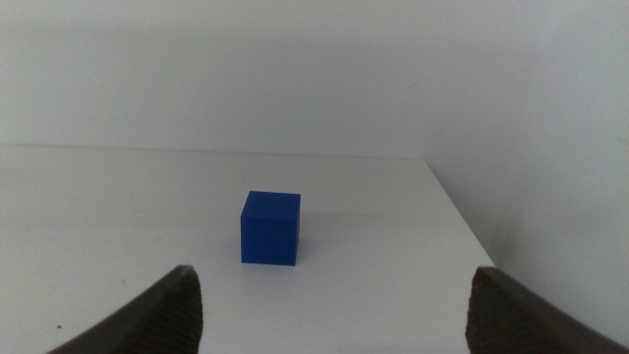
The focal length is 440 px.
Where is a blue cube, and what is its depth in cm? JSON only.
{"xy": [269, 216], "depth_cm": 39.5}
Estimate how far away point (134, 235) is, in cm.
43.9
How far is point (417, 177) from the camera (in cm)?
62.5
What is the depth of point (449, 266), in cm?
44.2
